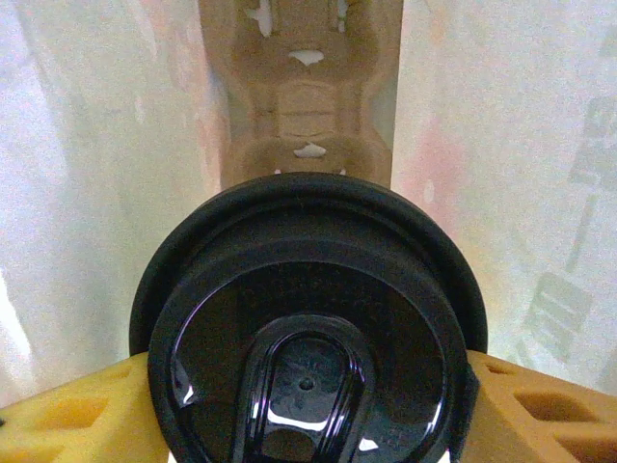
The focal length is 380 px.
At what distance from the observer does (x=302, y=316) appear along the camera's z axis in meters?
0.075

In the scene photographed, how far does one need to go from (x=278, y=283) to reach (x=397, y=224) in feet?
0.102

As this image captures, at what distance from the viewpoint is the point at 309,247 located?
0.234 ft

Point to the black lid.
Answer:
[308,367]

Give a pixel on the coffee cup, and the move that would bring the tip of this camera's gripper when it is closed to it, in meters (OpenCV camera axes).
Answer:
(308,251), offset (-0.001, -0.032, -0.021)

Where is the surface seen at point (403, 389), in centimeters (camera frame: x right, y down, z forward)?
(2.1, 3.3, 8.0)

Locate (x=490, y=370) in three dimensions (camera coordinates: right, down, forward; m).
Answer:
(0.040, 0.030, 0.080)

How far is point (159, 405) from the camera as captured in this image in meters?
0.082

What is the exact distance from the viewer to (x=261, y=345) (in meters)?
0.076

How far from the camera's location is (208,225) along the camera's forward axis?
0.282 feet

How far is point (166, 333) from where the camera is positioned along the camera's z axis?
0.076 metres

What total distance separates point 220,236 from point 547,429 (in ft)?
0.224

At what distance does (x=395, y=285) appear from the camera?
0.238 ft

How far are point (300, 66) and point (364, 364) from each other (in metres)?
0.190

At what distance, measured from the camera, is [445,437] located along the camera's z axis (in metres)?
0.083
